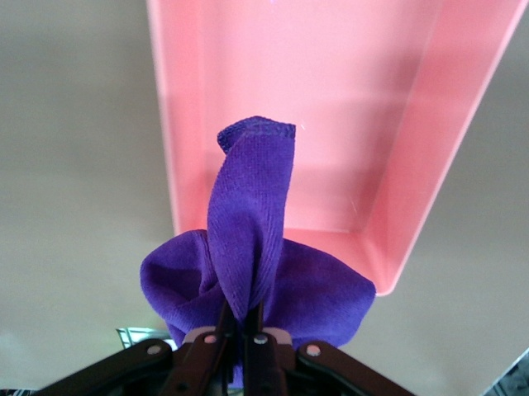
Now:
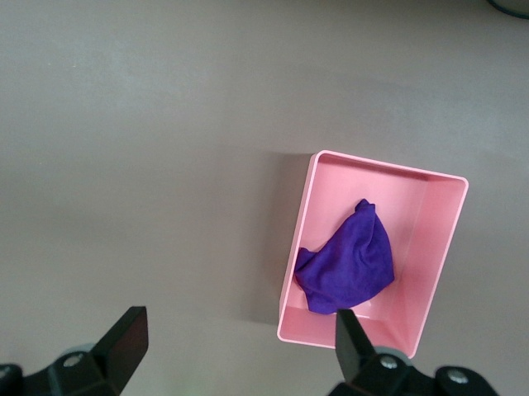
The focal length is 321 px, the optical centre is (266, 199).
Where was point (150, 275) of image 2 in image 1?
[12, 197]
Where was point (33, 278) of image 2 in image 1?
out of view
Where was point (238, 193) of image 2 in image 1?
[83, 55]
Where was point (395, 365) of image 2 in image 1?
on the gripper
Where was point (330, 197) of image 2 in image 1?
[250, 44]
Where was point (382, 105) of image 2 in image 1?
out of view
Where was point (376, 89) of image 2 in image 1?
out of view
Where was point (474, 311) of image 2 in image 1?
[500, 212]
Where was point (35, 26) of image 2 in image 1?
out of view
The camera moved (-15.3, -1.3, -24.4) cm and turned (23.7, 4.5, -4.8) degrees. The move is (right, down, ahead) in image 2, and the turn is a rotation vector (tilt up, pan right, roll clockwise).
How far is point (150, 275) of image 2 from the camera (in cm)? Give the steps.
Match in image 1: (12, 197)
Lens distortion: small
Without the rotation = (12, 197) rotated by (-23.7, -4.5, 4.8) degrees = (-59, 316)
Shift in x = -59 - 150 = -209 px
Pixels from centre = -59 - 266 = -325 px
Depth = (focal length × move right - pixels from centre × move ahead) / shift = (321 × (-15.3) - (-325) × (-24.4)) / (-209) = (-4911.3 - 7930) / (-209) = -12841.3 / (-209) = 61.4 cm
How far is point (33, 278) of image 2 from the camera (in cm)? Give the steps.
Match in image 1: out of view, so can't triangulate
Estimated depth ≈ 60.8 cm
